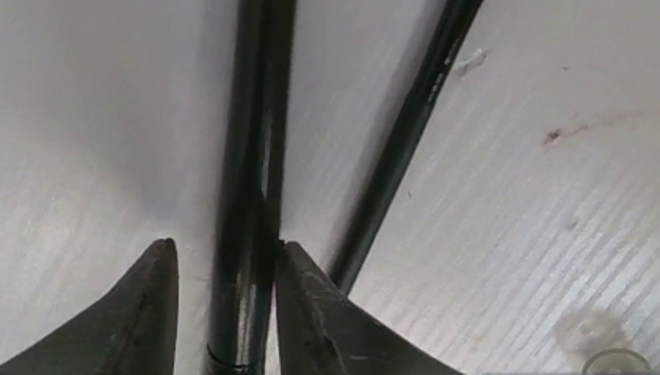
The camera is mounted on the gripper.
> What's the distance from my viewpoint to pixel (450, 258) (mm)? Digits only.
165
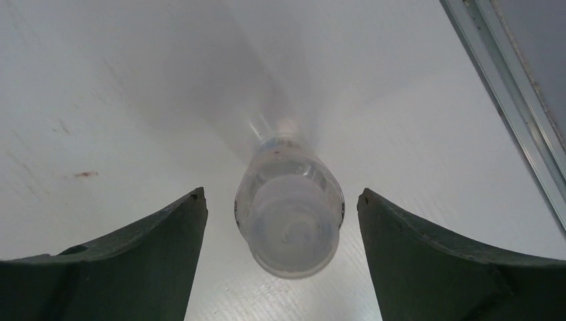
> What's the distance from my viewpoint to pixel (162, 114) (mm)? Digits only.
189
